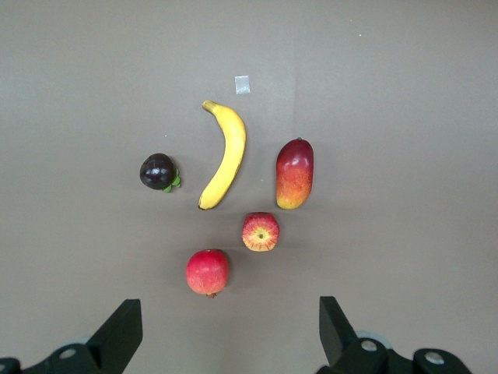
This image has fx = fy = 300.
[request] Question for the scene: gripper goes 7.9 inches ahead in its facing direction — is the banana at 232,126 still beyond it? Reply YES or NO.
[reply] YES
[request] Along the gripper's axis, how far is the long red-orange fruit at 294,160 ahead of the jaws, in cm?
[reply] Approx. 33.2 centimeters
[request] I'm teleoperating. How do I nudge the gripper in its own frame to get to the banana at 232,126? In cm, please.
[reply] 2.2 centimeters to the left, 13.8 centimeters up, 35.4 centimeters forward
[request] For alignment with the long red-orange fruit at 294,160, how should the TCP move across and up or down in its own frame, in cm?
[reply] 7.9 centimeters to the right, 8.2 centimeters up
